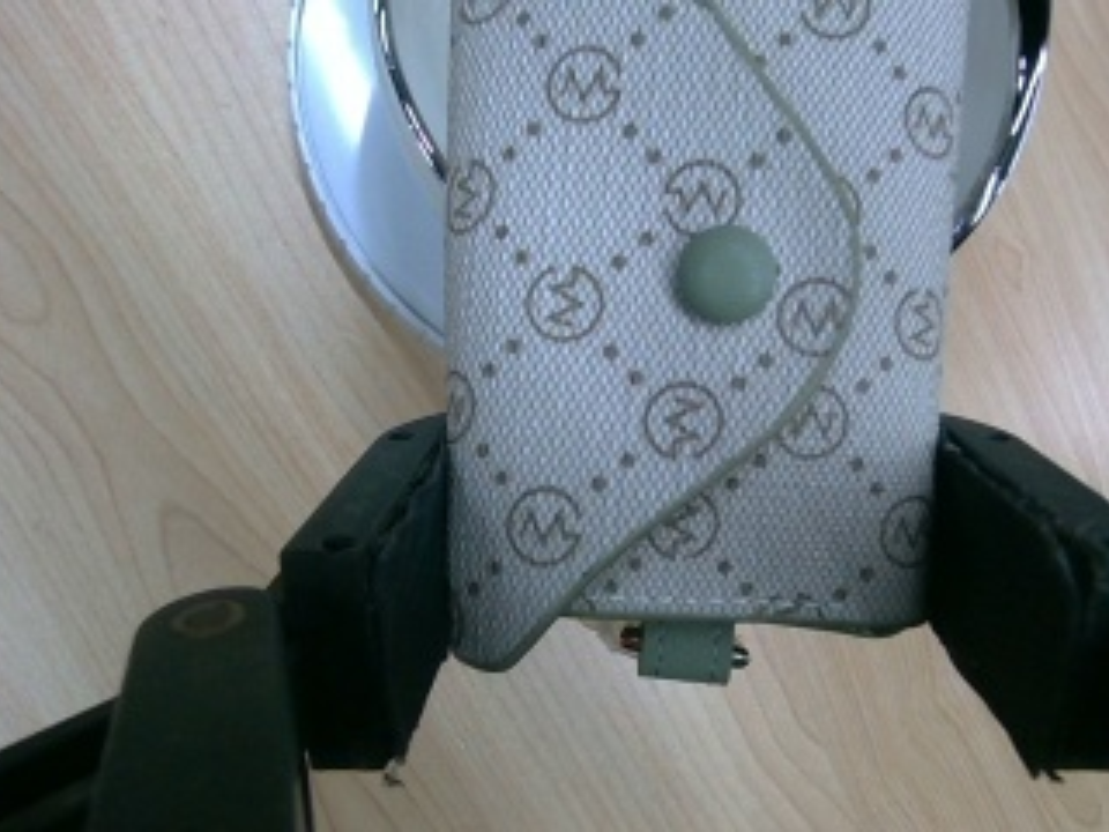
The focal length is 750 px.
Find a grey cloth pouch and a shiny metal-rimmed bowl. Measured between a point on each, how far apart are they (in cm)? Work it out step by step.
Grey cloth pouch: pixel (698, 313), depth ≈ 8.1 cm
Shiny metal-rimmed bowl: pixel (348, 209), depth ≈ 18.8 cm
Offset in the image plane ≈ 8.7 cm
Depth offset = 18.8 − 8.1 = 10.7 cm
Distance = √(offset in the image plane² + depth offset²) = √(8.7² + 10.7²) = 13.8 cm
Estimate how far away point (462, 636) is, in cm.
8.6
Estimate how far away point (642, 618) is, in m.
0.085
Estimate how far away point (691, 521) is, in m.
0.084
